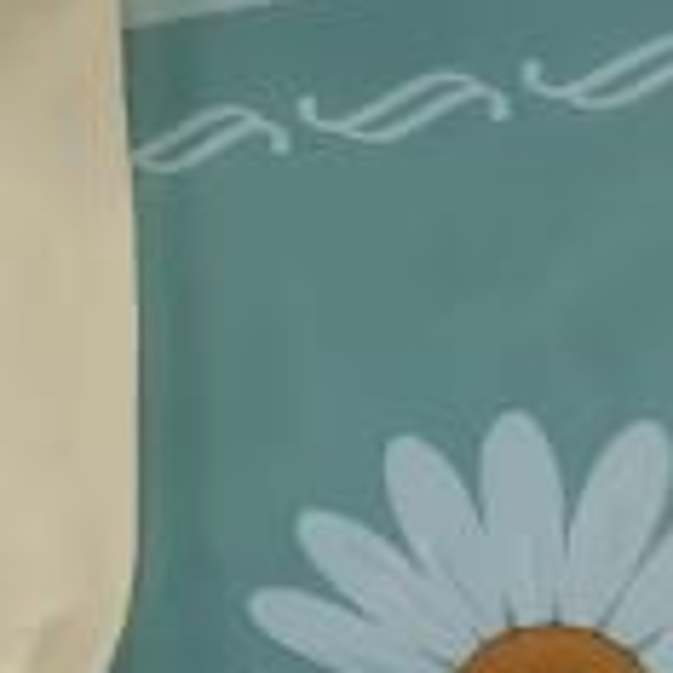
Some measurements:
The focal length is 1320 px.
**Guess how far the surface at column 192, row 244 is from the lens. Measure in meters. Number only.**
0.235

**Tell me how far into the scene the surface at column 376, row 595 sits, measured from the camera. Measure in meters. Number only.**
0.250

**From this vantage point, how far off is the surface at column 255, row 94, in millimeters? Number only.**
227

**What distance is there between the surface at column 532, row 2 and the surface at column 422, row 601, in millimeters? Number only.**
107

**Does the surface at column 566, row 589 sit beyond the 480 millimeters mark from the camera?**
No.

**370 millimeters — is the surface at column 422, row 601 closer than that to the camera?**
Yes.

